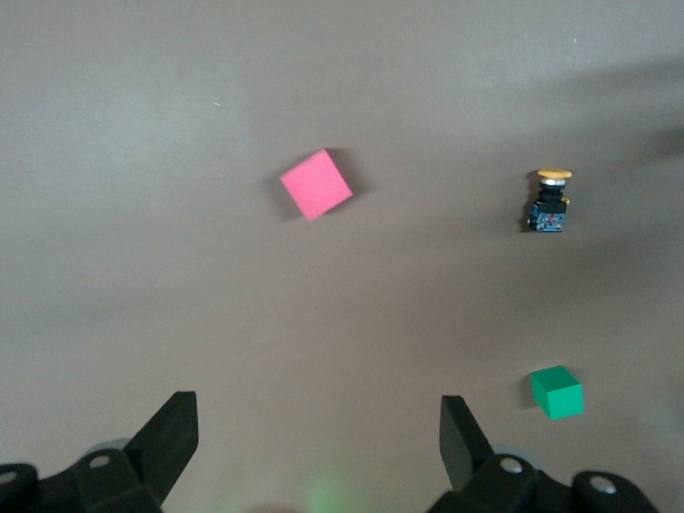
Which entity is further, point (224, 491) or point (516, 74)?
point (224, 491)

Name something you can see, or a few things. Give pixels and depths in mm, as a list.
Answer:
- button (549,201): 518 mm

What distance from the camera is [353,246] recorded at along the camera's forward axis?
550 millimetres

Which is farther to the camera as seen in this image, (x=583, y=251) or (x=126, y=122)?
(x=583, y=251)

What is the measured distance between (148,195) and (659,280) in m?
0.71

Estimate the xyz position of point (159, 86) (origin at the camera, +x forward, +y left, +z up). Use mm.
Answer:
(481, 217, 205)

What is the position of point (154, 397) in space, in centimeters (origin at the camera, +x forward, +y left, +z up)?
(60.1, 27.9, -19.9)

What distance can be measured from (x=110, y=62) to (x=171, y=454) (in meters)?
0.50

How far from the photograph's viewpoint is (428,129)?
1.679 ft

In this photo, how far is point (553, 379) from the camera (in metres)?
0.60

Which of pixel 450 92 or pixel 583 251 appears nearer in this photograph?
pixel 450 92

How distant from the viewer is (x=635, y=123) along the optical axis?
0.52 m

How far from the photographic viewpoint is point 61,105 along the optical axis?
1.580 feet

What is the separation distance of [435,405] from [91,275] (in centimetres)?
52.1

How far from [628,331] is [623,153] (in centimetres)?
26.3

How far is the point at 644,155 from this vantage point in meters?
0.54

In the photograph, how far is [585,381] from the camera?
630mm

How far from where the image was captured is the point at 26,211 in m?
0.51
